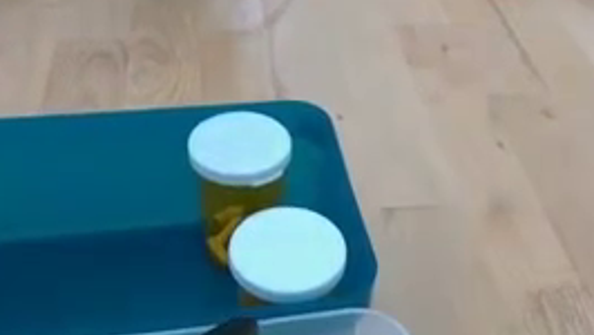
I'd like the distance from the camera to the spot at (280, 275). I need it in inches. Somewhere near 10.5 inches.
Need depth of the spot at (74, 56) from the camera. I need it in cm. Depth: 49.8 centimetres.
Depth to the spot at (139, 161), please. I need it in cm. Its depth is about 35.5 centimetres.
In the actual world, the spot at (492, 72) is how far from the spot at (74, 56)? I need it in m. Around 0.281 metres, point to point.
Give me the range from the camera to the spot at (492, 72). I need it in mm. About 502 millimetres from the camera.
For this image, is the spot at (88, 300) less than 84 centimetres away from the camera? Yes.
